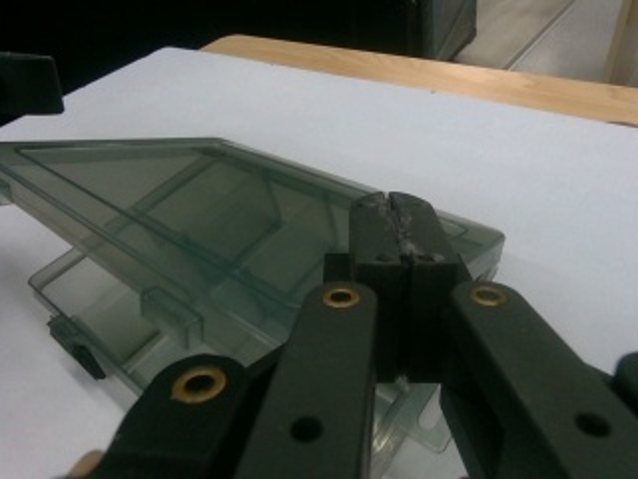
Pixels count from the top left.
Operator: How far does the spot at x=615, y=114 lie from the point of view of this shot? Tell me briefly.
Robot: About 0.336 m.
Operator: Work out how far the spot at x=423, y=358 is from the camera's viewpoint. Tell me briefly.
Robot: That's 0.081 m.
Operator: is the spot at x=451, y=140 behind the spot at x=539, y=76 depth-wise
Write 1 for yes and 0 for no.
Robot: 0
